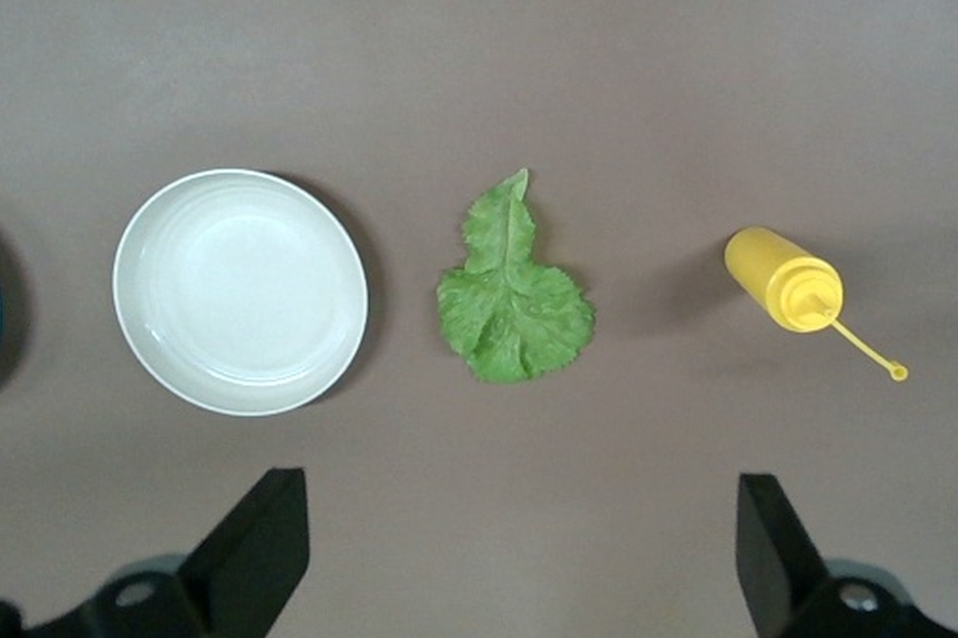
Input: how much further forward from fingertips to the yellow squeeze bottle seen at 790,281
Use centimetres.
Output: 27.6 centimetres
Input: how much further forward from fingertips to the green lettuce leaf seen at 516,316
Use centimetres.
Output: 41.3 centimetres
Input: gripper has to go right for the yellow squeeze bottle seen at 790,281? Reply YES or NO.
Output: YES
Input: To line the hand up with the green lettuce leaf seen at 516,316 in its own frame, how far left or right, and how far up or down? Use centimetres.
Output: Left 3.3 centimetres and down 6.2 centimetres
